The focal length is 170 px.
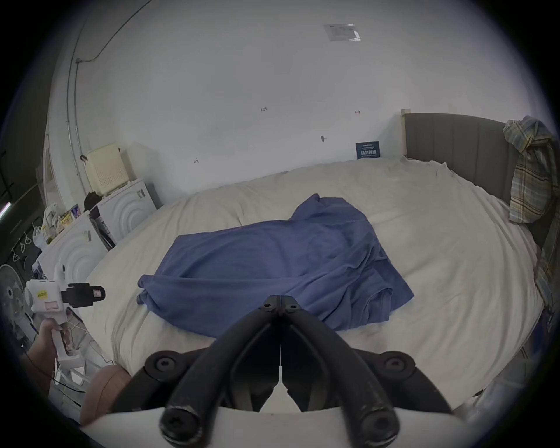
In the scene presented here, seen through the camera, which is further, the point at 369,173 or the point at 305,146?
the point at 305,146

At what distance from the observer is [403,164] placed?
67.4 cm

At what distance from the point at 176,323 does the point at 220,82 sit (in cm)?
133.4

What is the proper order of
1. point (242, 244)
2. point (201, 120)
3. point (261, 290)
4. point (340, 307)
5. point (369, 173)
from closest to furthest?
point (340, 307) → point (261, 290) → point (242, 244) → point (369, 173) → point (201, 120)

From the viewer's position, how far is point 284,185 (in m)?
0.802

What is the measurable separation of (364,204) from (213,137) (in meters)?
1.120

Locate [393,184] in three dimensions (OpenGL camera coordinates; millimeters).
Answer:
(432, 153, -527)

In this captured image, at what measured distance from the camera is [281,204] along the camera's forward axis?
1.987 ft

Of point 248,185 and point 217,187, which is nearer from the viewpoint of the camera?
point 248,185

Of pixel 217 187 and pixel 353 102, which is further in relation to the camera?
pixel 217 187

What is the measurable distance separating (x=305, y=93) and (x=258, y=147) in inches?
19.41

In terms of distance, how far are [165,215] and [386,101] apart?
1.679 meters

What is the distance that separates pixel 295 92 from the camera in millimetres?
848

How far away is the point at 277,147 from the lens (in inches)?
41.71

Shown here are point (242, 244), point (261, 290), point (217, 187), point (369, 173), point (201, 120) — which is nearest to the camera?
point (261, 290)

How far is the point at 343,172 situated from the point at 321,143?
365 mm

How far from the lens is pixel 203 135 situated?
1054mm

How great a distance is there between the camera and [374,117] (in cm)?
84.6

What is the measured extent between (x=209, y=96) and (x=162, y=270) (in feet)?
3.832

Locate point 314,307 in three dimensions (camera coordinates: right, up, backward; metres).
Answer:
(0.052, -0.125, -0.226)

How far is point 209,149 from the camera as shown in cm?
111.1

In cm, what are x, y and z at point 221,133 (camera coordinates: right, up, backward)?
(-42.1, 65.6, -104.1)

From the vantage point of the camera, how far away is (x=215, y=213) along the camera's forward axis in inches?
27.31
